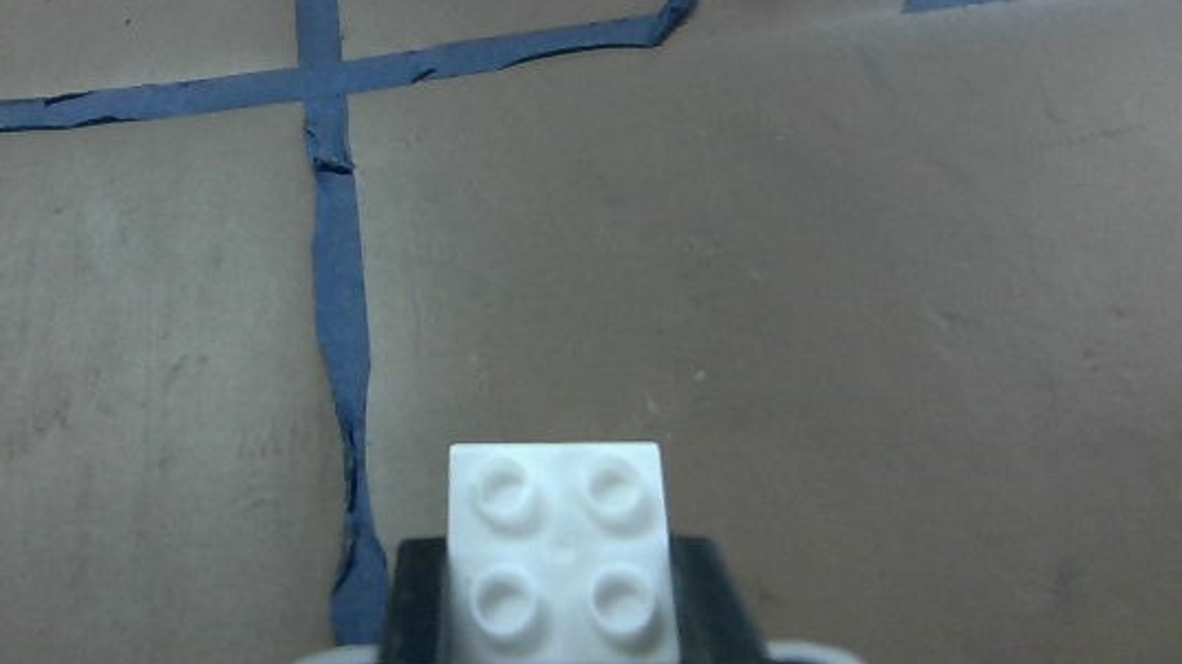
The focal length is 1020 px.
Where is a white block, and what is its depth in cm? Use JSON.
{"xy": [556, 526], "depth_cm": 14.2}
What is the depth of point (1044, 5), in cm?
23.2
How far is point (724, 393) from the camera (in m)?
0.185
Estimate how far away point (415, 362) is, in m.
0.192
